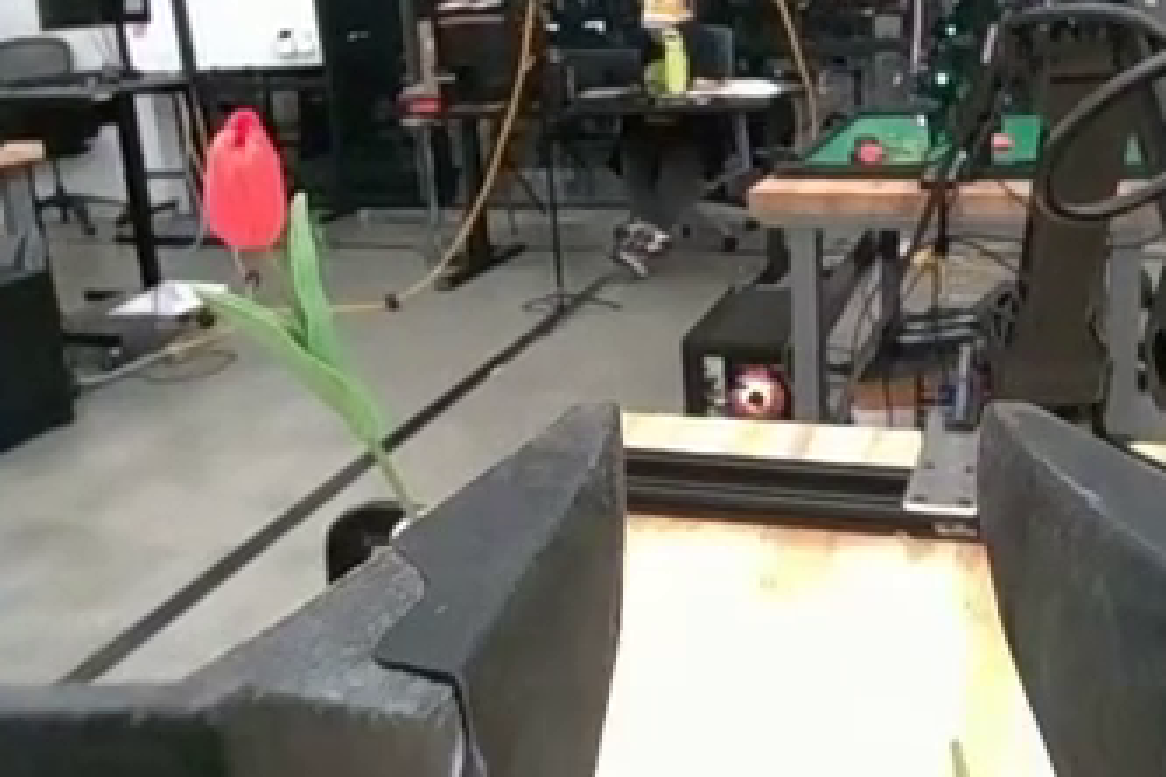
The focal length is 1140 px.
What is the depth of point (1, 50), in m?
4.547
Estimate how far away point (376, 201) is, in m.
5.528
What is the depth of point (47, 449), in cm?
330.6
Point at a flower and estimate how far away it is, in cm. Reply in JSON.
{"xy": [246, 204], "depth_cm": 42.8}
